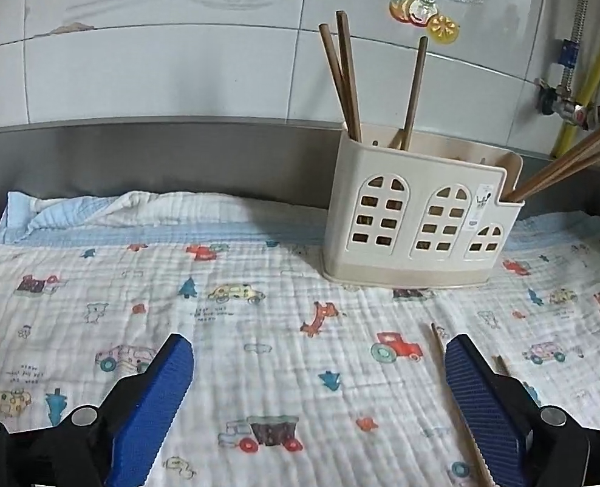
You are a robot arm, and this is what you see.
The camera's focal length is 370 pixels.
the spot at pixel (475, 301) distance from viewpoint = 361 millimeters
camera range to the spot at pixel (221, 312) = 311 millimeters
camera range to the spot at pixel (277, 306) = 328 millimeters
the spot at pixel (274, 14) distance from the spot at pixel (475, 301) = 377 millimeters
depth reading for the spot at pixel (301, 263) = 383 millimeters
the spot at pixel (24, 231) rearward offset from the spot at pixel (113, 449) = 291 millimeters
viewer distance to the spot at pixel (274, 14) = 351 millimeters
